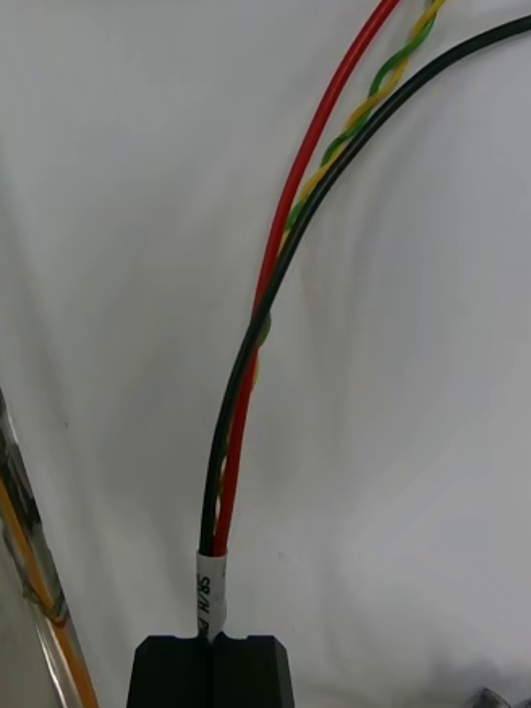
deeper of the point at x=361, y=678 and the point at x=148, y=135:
the point at x=361, y=678
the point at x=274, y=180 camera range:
99mm
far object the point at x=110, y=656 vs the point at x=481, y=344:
the point at x=110, y=656
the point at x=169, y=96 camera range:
96mm
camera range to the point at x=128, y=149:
99mm
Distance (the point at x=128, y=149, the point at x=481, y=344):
65mm
